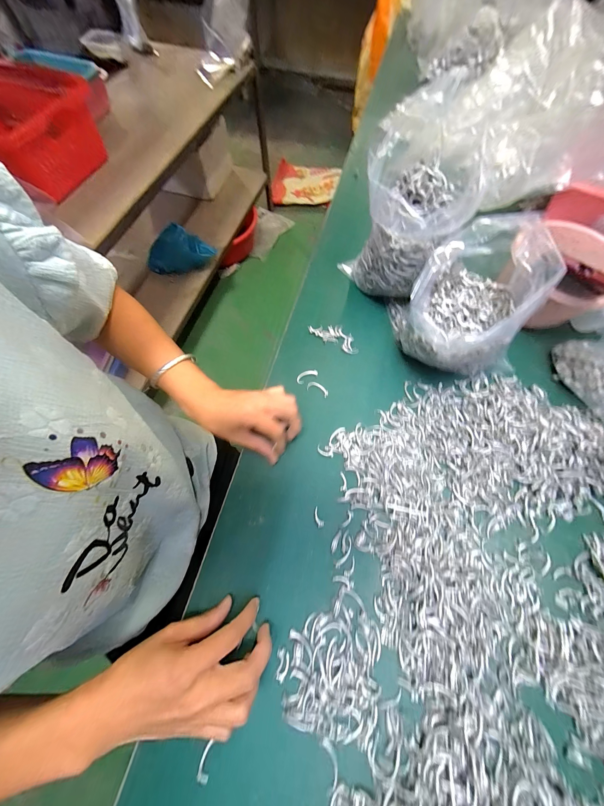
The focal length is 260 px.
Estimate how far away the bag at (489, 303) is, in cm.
32.2
